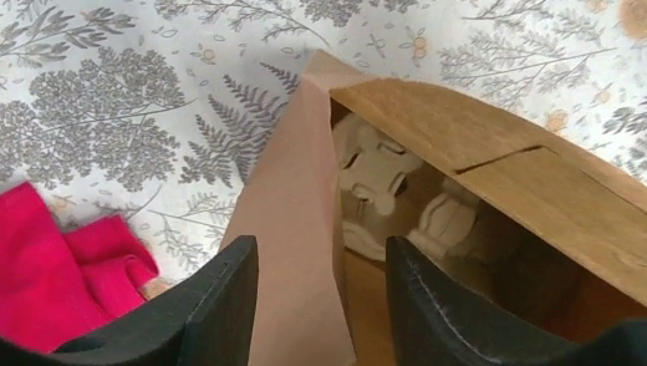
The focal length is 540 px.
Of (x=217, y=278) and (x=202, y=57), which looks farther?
(x=202, y=57)

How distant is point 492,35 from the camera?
42.8 cm

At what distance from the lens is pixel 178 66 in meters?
0.399

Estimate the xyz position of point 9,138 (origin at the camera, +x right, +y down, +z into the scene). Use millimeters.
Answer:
(-230, -32, 392)

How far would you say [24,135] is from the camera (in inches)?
15.49

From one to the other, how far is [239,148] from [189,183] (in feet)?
0.154

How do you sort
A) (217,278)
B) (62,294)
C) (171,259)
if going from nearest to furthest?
1. (217,278)
2. (62,294)
3. (171,259)

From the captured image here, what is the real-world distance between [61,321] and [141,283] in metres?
0.061

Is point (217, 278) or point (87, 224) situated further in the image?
point (87, 224)

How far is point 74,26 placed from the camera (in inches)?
15.14

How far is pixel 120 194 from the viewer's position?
16.16 inches

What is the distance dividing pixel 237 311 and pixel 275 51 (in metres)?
0.324

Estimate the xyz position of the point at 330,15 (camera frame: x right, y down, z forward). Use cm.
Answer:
(0.5, -12.8, 40.8)

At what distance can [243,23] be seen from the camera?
1.312 ft

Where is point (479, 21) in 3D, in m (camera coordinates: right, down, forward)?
(0.125, -0.129, 0.424)

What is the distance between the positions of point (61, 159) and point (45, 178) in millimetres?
19

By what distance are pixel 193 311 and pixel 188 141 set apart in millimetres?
335

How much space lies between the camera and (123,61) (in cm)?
39.3

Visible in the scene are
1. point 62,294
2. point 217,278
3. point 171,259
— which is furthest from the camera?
point 171,259

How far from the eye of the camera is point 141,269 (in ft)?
1.313

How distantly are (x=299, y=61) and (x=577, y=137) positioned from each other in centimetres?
24.7

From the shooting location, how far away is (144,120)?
15.87 inches
